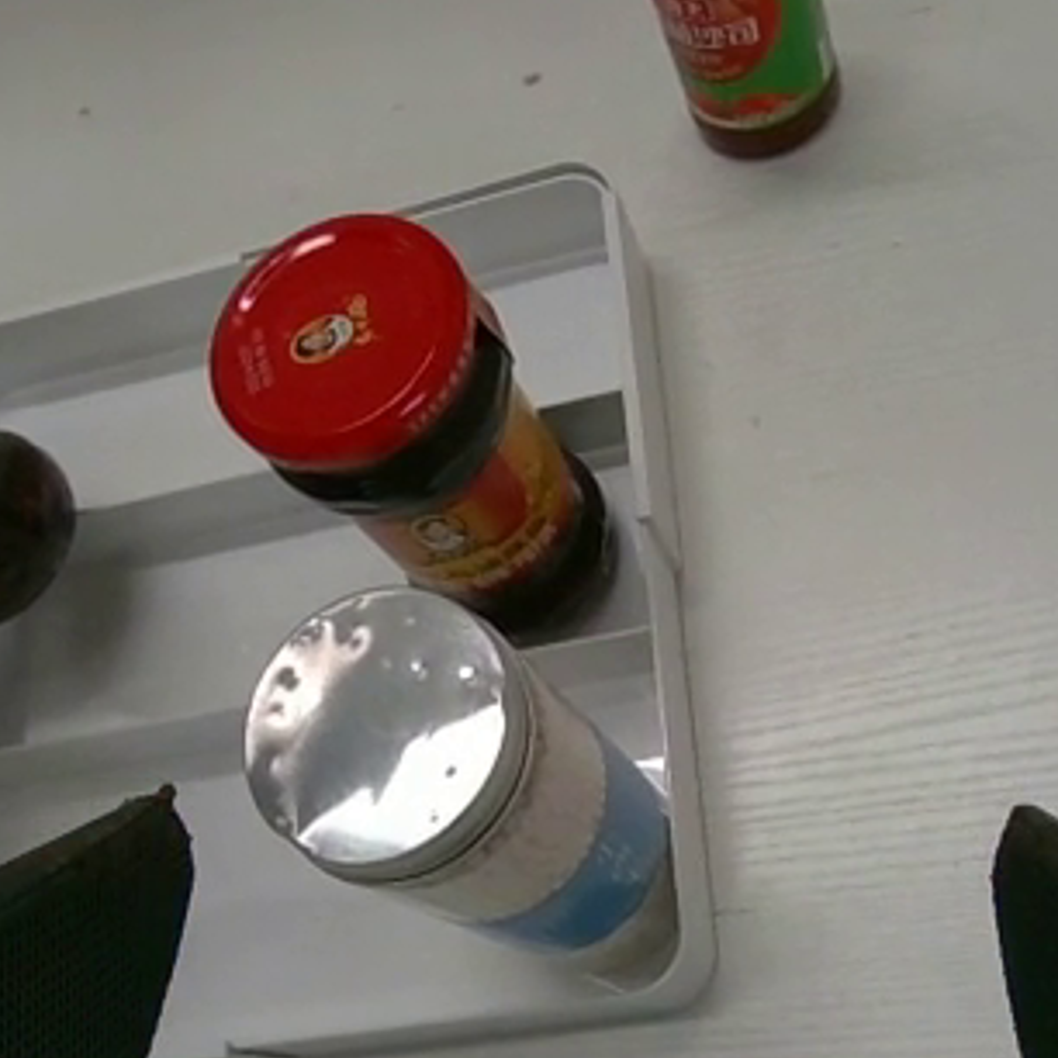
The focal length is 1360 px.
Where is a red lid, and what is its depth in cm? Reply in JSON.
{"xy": [347, 330], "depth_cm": 31.0}
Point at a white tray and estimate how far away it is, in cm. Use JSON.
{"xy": [8, 734], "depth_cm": 46.9}
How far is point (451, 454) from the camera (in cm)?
31.7
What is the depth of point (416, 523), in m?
0.34
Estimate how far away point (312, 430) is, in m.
0.30
